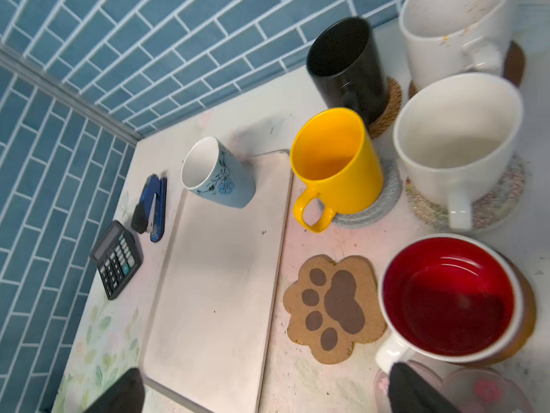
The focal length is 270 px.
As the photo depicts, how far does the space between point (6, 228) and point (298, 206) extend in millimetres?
723

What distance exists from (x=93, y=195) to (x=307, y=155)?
72.1 cm

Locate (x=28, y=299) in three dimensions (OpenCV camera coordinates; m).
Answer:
(-0.599, 0.211, 0.614)

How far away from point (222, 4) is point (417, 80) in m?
0.356

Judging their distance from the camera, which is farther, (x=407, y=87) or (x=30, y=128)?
(x=30, y=128)

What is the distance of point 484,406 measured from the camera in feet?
0.738

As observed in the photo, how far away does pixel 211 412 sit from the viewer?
0.358 meters

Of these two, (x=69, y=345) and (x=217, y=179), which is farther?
(x=69, y=345)

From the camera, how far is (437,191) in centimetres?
24.0

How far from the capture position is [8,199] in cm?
61.0

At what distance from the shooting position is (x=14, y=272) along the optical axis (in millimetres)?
600

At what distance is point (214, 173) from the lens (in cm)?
38.0

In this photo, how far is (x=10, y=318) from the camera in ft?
1.911

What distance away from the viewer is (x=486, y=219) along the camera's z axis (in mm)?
272

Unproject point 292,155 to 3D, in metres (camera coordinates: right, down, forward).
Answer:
(0.019, -0.052, 0.307)

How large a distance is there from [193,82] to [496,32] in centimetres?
56.9

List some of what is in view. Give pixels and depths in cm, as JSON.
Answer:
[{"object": "tray", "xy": [218, 285], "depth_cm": 43.4}]

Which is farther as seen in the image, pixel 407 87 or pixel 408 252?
pixel 407 87
